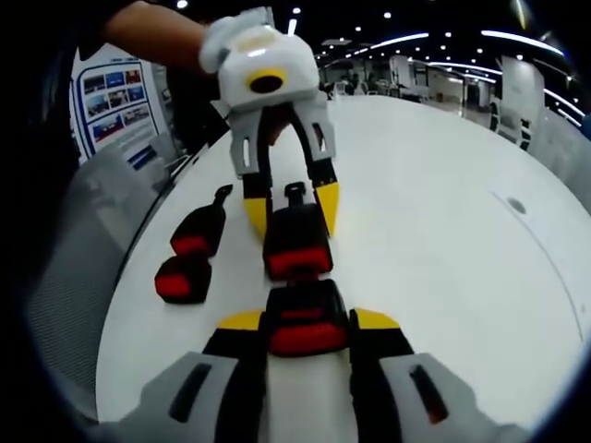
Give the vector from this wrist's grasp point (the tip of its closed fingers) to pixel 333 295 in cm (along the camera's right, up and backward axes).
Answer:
(1.6, 1.8, 1.0)

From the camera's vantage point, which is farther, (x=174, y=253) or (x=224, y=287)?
(x=174, y=253)

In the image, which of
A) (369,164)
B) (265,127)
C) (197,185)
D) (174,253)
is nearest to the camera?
(265,127)

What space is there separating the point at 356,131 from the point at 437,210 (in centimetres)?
34.1

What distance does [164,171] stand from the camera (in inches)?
51.22

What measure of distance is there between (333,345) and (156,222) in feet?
1.081

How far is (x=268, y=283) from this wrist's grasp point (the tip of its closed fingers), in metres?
0.045

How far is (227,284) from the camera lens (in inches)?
6.25

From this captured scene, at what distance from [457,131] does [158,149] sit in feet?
7.135

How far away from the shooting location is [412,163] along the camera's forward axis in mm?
276

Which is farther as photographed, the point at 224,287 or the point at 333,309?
the point at 224,287

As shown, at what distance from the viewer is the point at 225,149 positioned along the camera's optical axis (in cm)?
51.8

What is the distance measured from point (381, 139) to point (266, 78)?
358 millimetres

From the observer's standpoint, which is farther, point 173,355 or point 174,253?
point 174,253

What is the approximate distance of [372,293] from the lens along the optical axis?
0.132 m

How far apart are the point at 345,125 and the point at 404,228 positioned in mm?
445

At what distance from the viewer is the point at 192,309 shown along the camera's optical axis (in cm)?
14.1

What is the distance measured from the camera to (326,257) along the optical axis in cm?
13.7

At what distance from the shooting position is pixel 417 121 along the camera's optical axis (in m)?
0.505

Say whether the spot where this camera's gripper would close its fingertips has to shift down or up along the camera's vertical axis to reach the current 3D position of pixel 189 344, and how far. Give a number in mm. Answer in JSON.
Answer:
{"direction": "down", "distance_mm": 33}

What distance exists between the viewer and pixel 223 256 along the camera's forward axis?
0.186 meters

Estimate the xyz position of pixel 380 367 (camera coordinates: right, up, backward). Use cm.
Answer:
(2.7, -4.9, -5.0)

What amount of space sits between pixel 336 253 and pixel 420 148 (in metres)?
0.327

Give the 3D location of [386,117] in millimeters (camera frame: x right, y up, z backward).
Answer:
(291, 375, -551)

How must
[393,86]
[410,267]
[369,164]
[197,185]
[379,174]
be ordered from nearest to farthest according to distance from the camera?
[410,267]
[379,174]
[369,164]
[197,185]
[393,86]

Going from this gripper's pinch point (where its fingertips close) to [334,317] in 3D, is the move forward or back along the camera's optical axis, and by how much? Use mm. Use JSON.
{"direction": "back", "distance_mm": 24}

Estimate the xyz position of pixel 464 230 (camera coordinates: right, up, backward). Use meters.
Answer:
(0.173, -0.004, -0.156)
